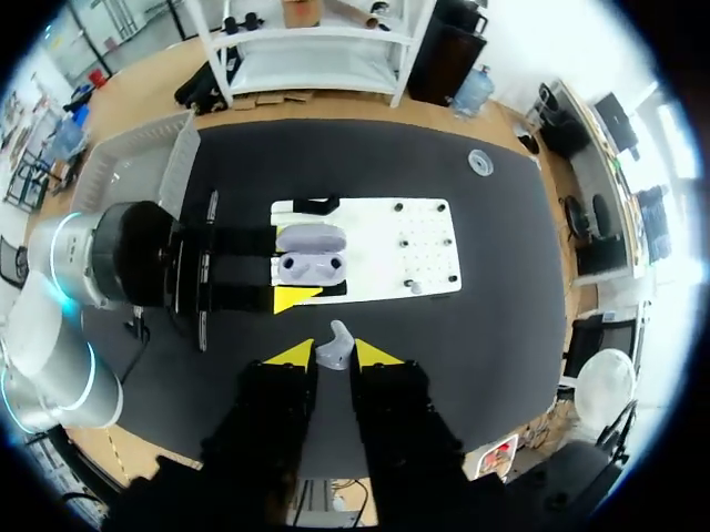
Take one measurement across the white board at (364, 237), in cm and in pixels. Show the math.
Actual span ≈ 15.8 cm
Edge pixels: (363, 199), (368, 301)
Span in the image = √((368 − 363)² + (301 − 199)²) = 102 px
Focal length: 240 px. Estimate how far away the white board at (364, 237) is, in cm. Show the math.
Depth = focal length × actual span ÷ span in the image = 240 × 15.8 ÷ 102 = 37.2 cm
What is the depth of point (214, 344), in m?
0.304
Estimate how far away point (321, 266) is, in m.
0.165
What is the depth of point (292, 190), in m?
0.363
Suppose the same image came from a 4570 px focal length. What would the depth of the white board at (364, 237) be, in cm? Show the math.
Depth = focal length × actual span ÷ span in the image = 4570 × 15.8 ÷ 102 = 707.9 cm
